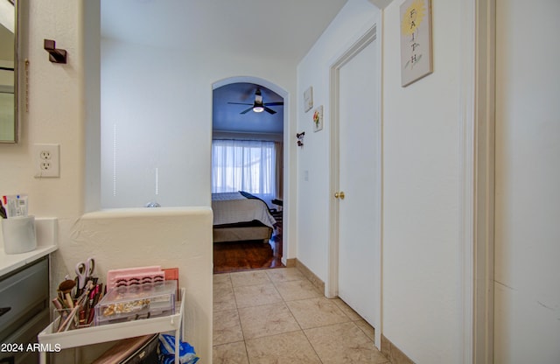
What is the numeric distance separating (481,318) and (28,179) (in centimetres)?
175

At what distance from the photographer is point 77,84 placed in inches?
34.2

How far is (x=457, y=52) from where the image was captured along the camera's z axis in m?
1.01

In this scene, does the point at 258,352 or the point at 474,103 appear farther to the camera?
the point at 258,352

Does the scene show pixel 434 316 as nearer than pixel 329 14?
Yes

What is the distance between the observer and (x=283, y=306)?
196 cm

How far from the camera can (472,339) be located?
0.93 m

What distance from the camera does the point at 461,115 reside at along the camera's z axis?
0.97 m

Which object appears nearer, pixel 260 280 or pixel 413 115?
pixel 413 115

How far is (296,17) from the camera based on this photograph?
202 cm

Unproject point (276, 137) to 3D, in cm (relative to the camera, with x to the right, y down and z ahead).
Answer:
(-12, -138, 750)

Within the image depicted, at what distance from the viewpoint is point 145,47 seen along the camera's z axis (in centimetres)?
248

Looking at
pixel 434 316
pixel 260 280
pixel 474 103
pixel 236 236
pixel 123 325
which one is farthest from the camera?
pixel 236 236

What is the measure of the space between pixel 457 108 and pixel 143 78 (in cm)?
271

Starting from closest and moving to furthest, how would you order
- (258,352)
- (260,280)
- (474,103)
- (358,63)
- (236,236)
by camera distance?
(474,103) → (258,352) → (358,63) → (260,280) → (236,236)

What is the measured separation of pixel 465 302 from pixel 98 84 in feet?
5.79

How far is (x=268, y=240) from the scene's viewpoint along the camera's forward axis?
165 inches

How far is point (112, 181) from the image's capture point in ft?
7.92

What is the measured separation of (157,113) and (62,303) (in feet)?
7.04

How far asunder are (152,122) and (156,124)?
42 mm

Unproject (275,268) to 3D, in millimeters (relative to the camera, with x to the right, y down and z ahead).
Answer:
(-57, 1016, 2836)

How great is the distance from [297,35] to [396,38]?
3.91 feet

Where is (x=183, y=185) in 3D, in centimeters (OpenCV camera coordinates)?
(-103, 3, 256)
